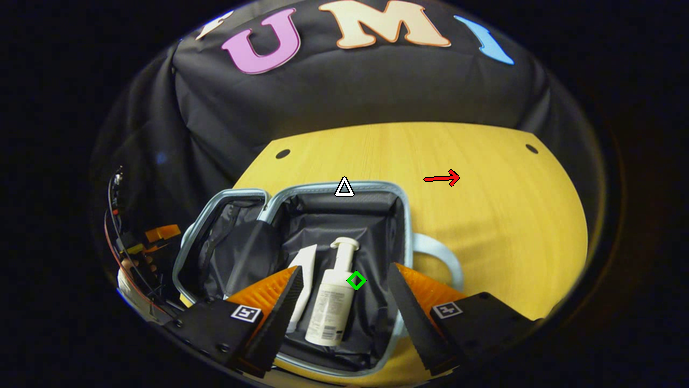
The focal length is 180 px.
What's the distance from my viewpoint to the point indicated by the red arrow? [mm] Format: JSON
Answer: {"answer_mm": 316}
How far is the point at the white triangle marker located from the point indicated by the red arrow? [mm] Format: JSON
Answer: {"answer_mm": 255}
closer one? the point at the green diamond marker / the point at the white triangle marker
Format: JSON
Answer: {"answer": "point at the green diamond marker"}
